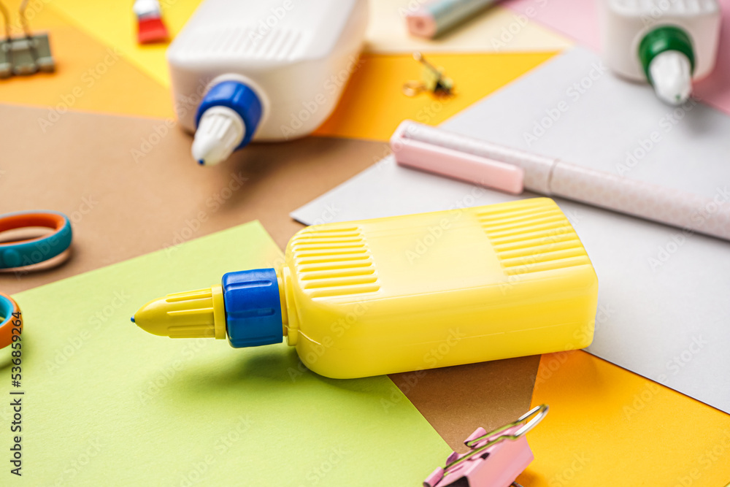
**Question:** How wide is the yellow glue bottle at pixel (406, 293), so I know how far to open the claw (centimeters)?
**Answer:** Probably around 4 cm.

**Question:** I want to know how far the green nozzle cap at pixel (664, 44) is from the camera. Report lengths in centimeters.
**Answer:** It's roughly 42 cm from the lens.

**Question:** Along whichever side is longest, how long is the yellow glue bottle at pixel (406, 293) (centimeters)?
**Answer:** My estimate is 13 cm.

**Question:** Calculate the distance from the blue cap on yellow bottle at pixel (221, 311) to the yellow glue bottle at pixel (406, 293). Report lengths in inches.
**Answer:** I get 2 in.

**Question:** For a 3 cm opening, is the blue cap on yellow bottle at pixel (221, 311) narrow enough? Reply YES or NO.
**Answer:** YES

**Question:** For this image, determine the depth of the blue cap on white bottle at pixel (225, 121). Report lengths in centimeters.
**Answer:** Maybe 39 cm.

